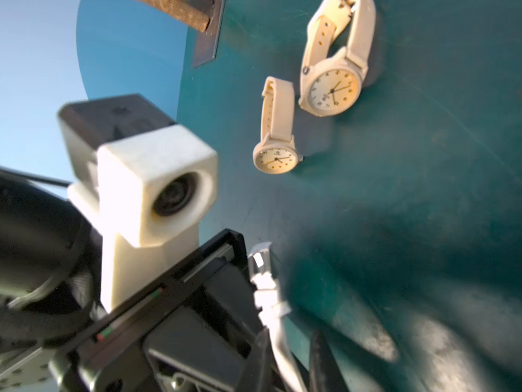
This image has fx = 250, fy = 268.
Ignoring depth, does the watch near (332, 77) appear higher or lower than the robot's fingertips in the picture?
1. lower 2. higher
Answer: 2.
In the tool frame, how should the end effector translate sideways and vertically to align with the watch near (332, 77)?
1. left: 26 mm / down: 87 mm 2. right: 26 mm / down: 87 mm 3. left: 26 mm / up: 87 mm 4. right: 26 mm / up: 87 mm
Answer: 4.
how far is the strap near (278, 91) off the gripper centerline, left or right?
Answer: Left: 6 mm
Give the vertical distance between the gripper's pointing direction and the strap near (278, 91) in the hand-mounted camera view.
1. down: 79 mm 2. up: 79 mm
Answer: 2.
